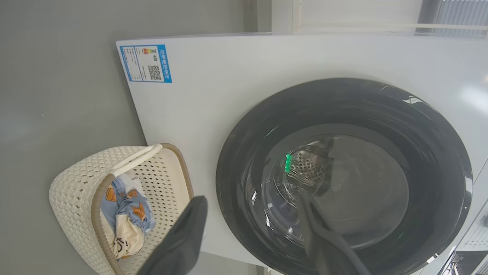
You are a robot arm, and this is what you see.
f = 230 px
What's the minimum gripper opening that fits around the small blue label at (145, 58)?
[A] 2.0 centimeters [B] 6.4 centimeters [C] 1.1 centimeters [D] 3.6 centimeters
B
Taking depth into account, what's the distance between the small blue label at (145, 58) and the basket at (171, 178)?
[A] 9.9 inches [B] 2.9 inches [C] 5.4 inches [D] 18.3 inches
A
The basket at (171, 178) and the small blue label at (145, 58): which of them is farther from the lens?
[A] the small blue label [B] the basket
B
